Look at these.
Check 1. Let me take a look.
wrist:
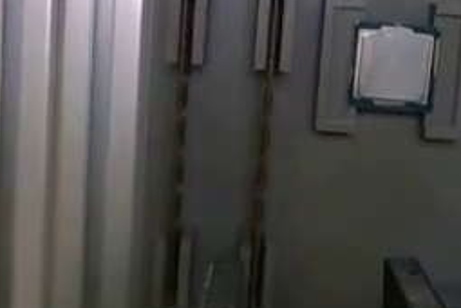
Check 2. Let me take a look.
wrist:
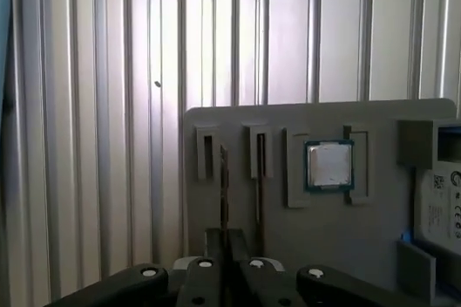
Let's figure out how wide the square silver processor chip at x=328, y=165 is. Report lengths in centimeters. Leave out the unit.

3.4

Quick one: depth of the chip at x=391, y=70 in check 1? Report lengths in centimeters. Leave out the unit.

30.1

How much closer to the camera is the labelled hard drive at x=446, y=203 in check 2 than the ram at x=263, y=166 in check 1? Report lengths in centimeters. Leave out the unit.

8.8

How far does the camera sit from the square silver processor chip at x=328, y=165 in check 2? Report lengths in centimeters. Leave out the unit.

24.5

